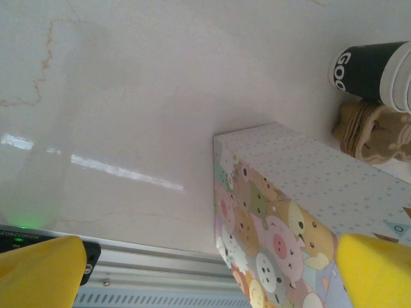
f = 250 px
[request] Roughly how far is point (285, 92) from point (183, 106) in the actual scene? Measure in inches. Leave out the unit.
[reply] 6.2
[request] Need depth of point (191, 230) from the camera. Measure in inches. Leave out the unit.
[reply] 16.1
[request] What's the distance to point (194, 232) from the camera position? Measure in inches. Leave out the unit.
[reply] 16.3
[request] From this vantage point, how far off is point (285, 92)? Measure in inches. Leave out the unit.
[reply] 14.6
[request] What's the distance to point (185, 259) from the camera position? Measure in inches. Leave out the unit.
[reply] 16.9
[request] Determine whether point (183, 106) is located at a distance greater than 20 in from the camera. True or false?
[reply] false
